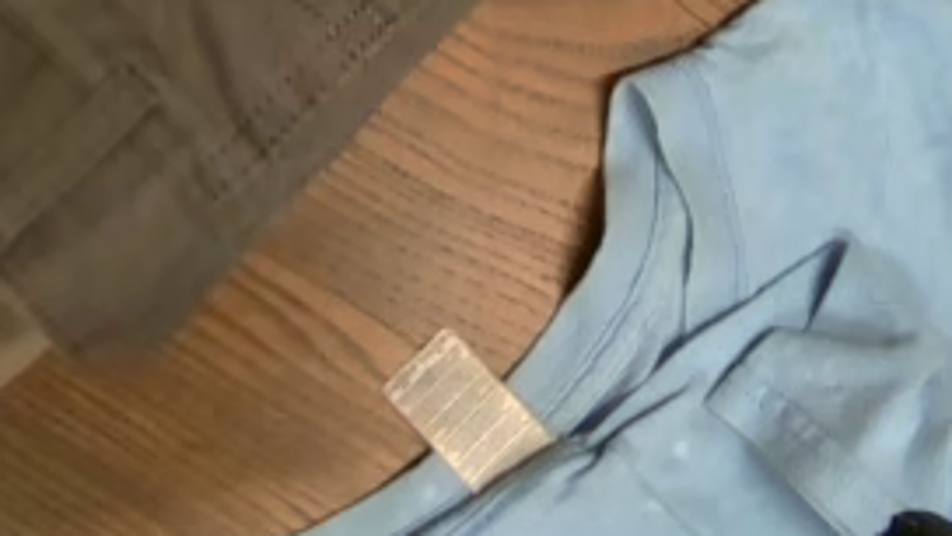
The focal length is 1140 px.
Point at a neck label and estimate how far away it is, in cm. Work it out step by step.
Position in the image: (460, 404)
Opposite edges: (413, 357), (514, 465)
Apparent size = √((514 − 413)² + (465 − 357)²) = 148 px
Actual size ≈ 4.1 cm
Distance = focal length × actual size ÷ apparent size = 1140 × 4.1 ÷ 148 = 31.6 cm
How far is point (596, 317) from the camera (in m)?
0.322
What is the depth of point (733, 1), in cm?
33.5
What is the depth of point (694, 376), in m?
0.321
